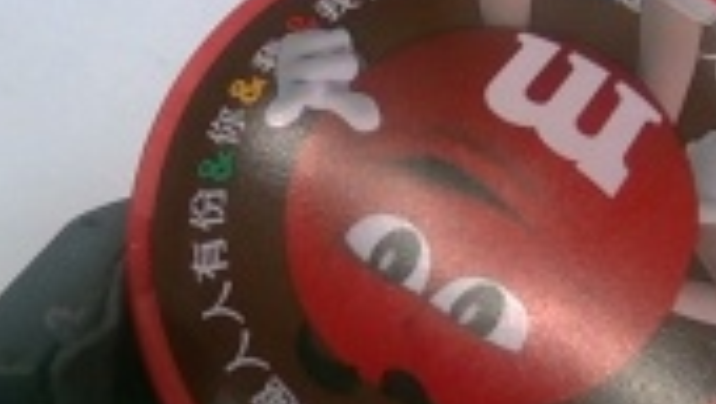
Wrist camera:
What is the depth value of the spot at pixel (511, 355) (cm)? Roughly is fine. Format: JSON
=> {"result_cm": 6}
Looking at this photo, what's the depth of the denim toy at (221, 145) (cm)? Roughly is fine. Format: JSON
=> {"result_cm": null}
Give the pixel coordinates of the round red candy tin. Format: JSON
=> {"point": [494, 267]}
